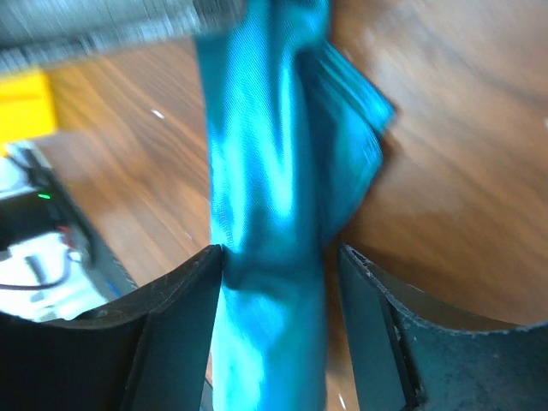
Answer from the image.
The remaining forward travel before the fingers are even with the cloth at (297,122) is 2.2 cm.
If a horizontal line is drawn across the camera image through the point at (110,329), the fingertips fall above it.
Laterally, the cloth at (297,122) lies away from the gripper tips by 0.7 cm right.
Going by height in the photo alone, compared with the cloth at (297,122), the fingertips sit lower.
